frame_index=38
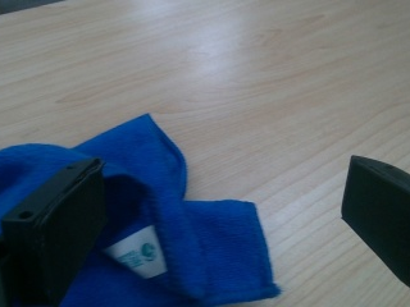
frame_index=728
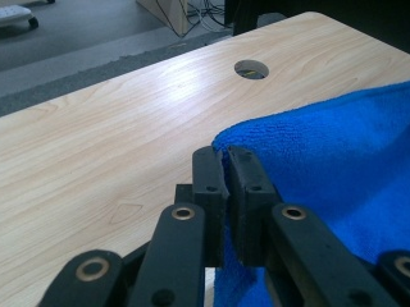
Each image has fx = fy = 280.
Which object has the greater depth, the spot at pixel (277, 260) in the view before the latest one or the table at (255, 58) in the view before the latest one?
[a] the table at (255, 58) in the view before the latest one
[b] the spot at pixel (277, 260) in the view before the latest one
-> [a] the table at (255, 58) in the view before the latest one
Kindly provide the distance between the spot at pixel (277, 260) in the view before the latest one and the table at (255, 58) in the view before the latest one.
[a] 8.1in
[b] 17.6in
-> [a] 8.1in
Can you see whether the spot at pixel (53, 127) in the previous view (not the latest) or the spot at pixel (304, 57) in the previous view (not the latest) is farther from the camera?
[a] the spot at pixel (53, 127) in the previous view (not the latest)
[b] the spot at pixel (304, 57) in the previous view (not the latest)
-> [b] the spot at pixel (304, 57) in the previous view (not the latest)
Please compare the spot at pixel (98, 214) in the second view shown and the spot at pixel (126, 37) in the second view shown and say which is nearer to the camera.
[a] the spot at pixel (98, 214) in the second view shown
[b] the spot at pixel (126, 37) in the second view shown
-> [a] the spot at pixel (98, 214) in the second view shown
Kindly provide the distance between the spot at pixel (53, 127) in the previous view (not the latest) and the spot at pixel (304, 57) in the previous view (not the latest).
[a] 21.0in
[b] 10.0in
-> [b] 10.0in
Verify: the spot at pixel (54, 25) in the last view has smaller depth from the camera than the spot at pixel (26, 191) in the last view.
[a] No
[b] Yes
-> [a] No
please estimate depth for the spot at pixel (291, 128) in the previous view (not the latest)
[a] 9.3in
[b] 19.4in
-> [a] 9.3in
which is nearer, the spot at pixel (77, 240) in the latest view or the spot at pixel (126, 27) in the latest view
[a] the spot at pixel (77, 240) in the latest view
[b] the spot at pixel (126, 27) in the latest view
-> [a] the spot at pixel (77, 240) in the latest view
